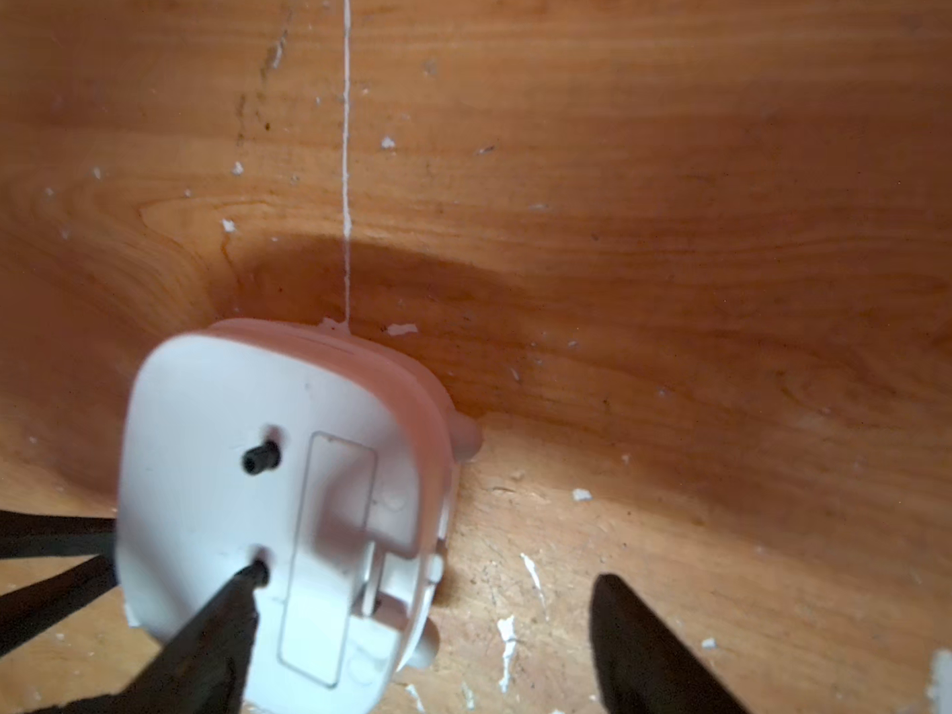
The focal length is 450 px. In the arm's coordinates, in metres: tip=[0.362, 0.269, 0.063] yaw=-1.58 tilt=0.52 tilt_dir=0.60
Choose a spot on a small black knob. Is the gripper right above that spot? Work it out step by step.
Small black knob: pixel (261, 459)
Spot straight below the gripper: (447, 566)
Error right in the image ~ -0.042 m
Error up in the image ~ 0.025 m
Image right, in the arm's axes = (cos(yaw), sin(yaw)) = (cos(-1.58), sin(-1.58)) = (-0.009, -1.000)
Image up, in the arm's axes = (-sin(yaw), cos(yaw)) = (1.000, -0.009)
Move = error right * image right + error up * image up = -0.042 * (-0.009, -1.000) + 0.025 * (1.000, -0.009) = (0.025, 0.042) m
New position = tip + move = (0.362, 0.269) + (0.025, 0.042) = (0.387, 0.311) m
Distance to move = sqrt(0.025**2 + 0.042**2) = 0.049 m
Lined up (within 0.02 m)? 0.049 >= 0.02, so no
